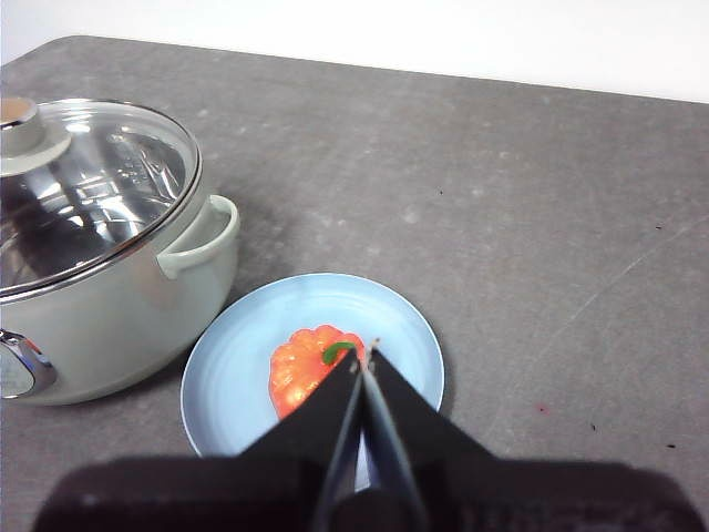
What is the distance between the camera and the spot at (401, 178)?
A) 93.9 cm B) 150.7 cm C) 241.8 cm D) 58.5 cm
D
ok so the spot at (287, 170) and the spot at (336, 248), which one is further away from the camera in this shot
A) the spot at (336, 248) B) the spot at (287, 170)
B
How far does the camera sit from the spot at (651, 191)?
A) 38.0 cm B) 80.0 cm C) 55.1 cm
C
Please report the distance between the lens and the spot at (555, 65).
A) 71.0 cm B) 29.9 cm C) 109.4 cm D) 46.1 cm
A
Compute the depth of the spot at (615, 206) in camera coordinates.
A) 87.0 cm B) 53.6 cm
B
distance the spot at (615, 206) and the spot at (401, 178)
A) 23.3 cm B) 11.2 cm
A
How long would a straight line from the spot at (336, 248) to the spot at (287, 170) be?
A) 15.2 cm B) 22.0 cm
A
